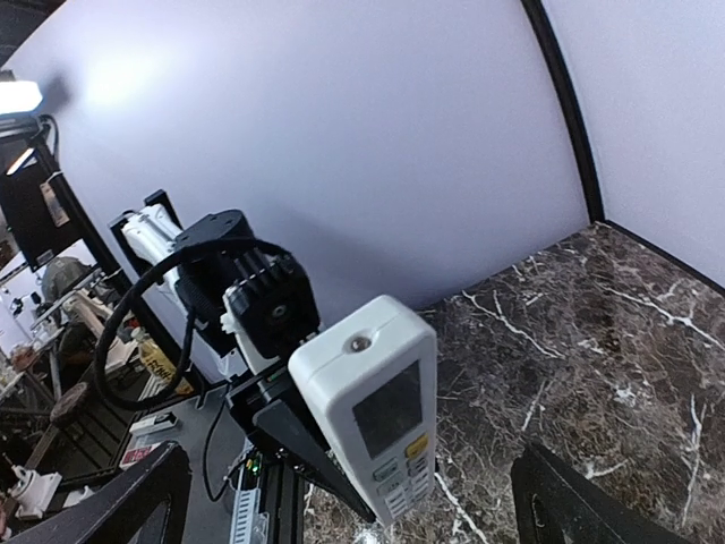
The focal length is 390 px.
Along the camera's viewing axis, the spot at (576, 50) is 56.0 cm out.
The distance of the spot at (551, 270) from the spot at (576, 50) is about 42.7 cm.
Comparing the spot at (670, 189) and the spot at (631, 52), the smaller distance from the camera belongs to the spot at (631, 52).
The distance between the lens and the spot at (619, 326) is 48.2 cm.
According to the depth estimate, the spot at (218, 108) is 63.0 cm from the camera.
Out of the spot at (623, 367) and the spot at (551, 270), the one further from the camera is the spot at (551, 270).
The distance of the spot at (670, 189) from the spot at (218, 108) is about 80.3 cm.
